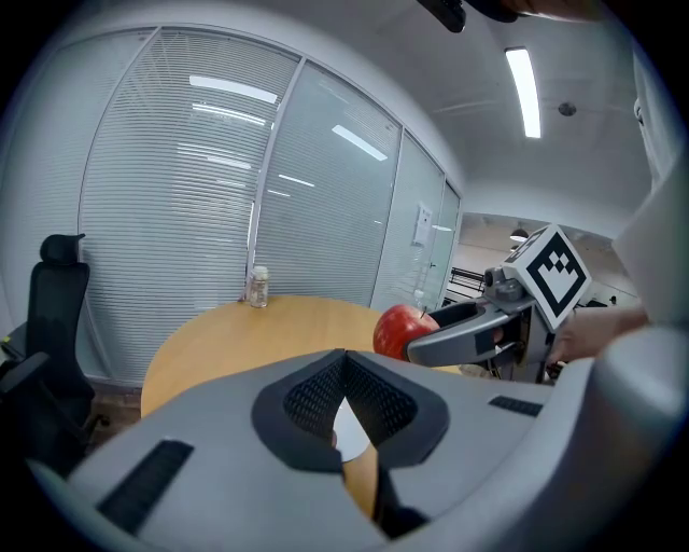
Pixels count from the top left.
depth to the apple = 6 in.
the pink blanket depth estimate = No pink blanket visible.
